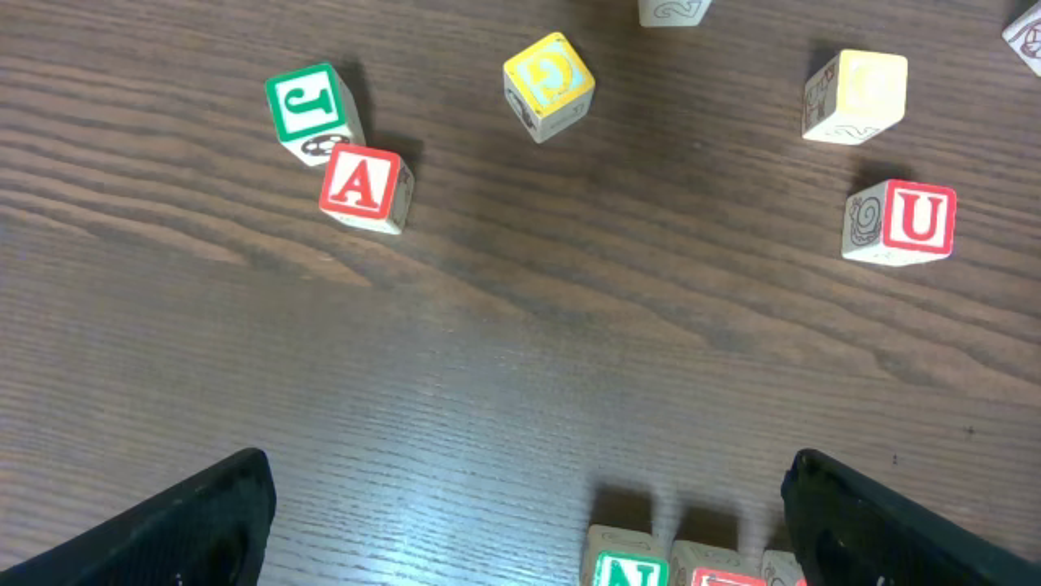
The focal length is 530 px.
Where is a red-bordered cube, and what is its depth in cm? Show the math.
Position in the image: (366, 189)
Endpoints: (326, 179), (410, 198)
Apparent span = sqrt((410 - 326)^2 + (198 - 179)^2) = 86 px
Actual span: about 3.7 cm
Distance from the camera = focal length * actual span / apparent span = 530 * 3.7 / 86 = 22.8 cm
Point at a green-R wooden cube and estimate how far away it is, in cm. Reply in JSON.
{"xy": [309, 95], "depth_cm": 22.6}
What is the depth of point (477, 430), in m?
0.245
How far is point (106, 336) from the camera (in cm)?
24.9
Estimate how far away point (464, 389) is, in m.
0.247
